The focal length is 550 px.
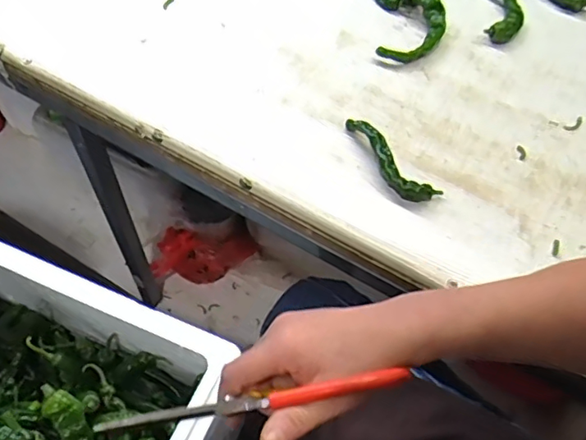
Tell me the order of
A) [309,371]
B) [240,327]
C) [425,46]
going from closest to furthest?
[309,371], [425,46], [240,327]

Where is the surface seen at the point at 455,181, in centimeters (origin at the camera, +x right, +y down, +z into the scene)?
(18.2, -4.2, 63.1)

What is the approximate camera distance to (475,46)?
773 millimetres

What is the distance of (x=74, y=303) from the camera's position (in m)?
0.617

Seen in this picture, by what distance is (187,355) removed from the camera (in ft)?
1.950

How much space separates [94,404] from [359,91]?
0.492 meters

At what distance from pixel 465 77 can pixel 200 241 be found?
63.3cm

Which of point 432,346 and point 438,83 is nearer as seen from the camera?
point 432,346

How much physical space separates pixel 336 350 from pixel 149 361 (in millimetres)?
388

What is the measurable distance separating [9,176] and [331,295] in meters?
1.044

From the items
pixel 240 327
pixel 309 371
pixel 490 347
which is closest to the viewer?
pixel 309 371

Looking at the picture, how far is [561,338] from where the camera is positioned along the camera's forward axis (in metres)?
0.380

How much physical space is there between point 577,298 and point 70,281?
512 millimetres

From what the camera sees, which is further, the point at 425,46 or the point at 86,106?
the point at 425,46

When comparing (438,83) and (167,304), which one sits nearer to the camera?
(438,83)

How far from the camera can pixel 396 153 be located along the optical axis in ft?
2.111

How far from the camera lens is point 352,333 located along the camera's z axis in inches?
14.09

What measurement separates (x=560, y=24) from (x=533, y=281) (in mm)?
553

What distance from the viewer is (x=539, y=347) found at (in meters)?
0.384

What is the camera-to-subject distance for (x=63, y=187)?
1360 mm

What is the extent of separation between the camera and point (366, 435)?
1.705 feet

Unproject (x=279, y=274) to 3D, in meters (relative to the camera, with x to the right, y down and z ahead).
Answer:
(-0.031, 0.124, 1.216)

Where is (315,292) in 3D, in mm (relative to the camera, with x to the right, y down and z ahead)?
(26, 88, 649)
